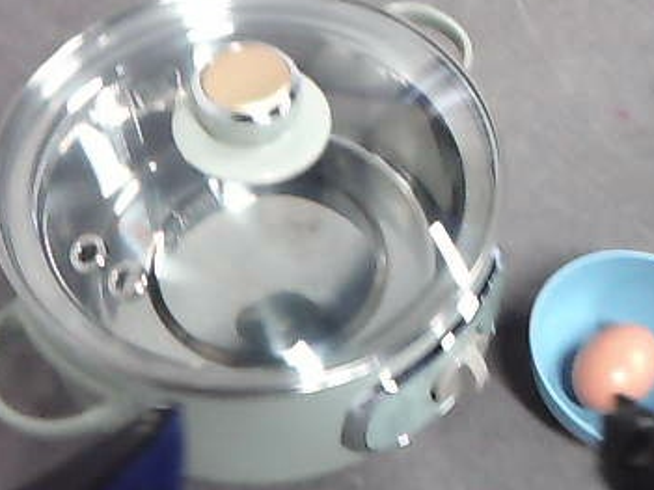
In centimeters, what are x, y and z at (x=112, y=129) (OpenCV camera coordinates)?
(-10.7, -5.8, 43.5)

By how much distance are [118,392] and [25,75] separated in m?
0.346

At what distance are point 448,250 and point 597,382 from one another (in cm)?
13.1

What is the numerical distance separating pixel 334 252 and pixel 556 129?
19.7 centimetres

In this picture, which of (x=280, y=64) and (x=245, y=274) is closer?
(x=280, y=64)

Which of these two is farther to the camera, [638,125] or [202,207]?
[638,125]

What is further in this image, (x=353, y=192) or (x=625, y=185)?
(x=625, y=185)

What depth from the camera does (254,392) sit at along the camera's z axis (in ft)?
1.139

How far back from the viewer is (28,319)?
0.378 metres

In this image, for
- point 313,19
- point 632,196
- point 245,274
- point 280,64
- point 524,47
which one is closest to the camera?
point 280,64

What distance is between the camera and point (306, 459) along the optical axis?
1.340 feet

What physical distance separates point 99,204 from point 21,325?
0.069m

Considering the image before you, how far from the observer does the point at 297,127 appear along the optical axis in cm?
37.3

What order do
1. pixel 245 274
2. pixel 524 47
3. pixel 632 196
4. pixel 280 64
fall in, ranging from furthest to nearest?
pixel 524 47 → pixel 632 196 → pixel 245 274 → pixel 280 64

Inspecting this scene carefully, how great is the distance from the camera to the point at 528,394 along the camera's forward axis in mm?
486

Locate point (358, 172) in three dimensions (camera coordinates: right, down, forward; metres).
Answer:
(0.019, -0.043, 0.496)

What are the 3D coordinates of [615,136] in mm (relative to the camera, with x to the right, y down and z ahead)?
(204, -77, 586)

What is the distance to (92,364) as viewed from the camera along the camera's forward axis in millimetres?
357

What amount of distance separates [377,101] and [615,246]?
196mm

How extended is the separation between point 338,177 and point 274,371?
0.176m

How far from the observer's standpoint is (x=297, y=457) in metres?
0.404

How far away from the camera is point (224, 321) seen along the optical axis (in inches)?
19.19

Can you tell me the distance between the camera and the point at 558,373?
473 millimetres
